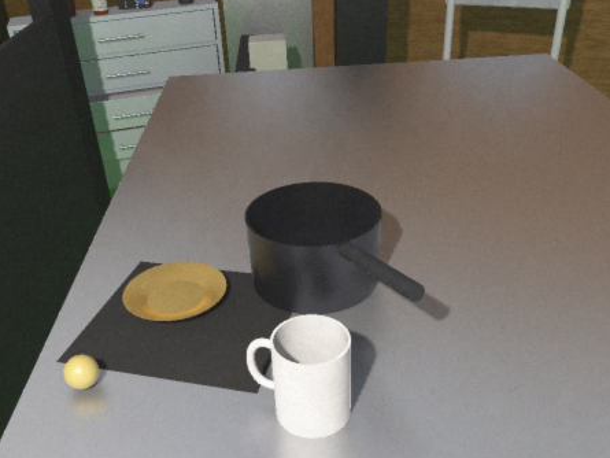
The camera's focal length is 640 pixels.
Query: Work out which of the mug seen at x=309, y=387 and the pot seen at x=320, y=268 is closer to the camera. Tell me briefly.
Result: The mug, by the look of it.
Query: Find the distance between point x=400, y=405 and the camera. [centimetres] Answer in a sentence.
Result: It's about 75.0 cm away.
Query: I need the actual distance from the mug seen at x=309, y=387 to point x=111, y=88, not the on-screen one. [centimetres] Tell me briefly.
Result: Best guess: 213.2 cm.
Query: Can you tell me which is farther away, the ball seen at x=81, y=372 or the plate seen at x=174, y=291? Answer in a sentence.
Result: I think the plate.
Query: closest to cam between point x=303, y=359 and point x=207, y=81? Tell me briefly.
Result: Going with point x=303, y=359.
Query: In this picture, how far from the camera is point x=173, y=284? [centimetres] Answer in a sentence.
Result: It's about 98.0 cm away.
